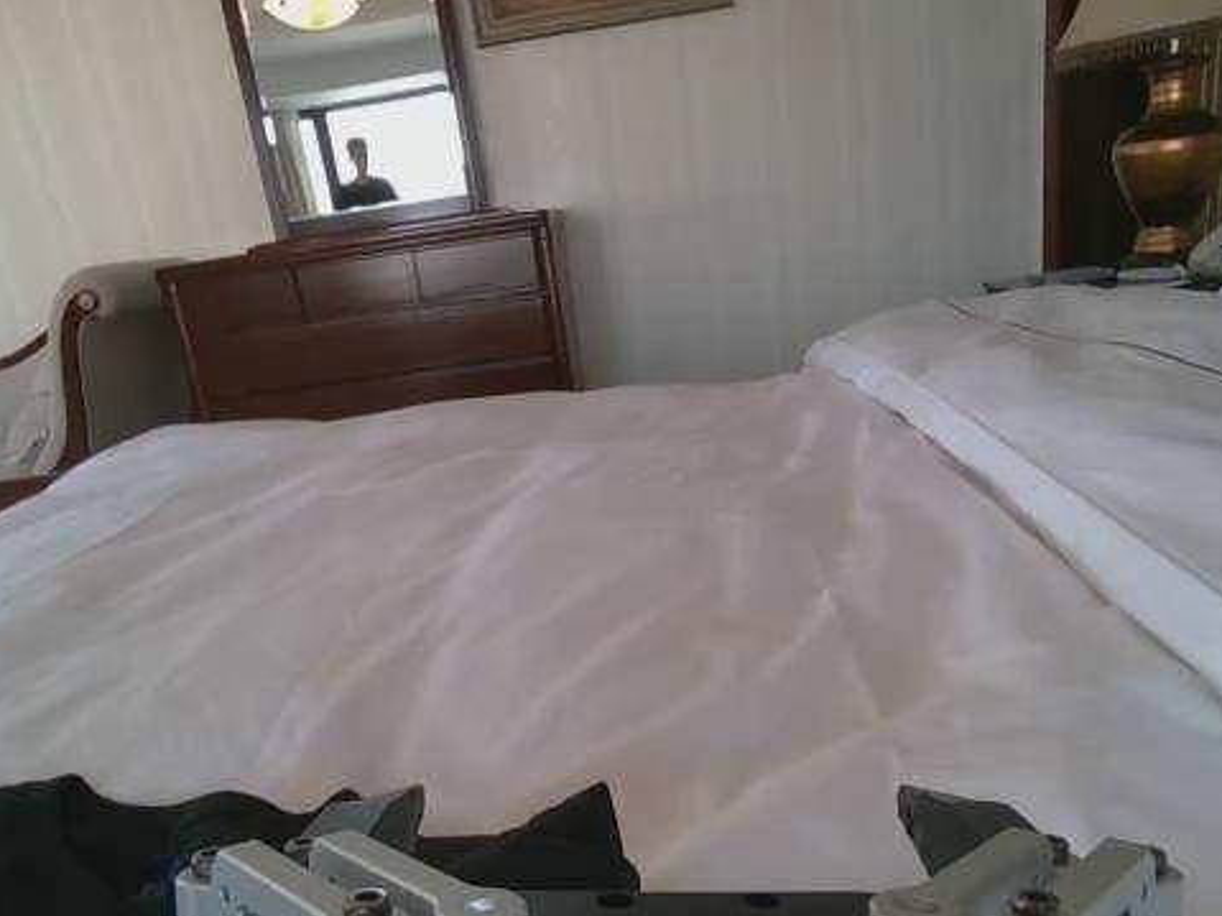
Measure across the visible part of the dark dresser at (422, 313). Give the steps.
Physical size ~ 112.0 cm
Endpoints: (185, 343), (562, 296)
Size in pixels = sqrt((562 - 185)**2 + (343 - 296)**2) = 380 px
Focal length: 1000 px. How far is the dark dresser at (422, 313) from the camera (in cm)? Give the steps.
Depth = focal length * physical size / size in pixels = 1000 * 112.0 / 380 = 294.7 cm
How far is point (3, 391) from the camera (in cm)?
328.4
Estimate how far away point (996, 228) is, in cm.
319.6
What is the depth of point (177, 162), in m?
3.191
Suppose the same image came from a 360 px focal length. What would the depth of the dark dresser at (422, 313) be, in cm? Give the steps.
Depth = focal length * physical size / size in pixels = 360 * 112.0 / 380 = 106.1 cm
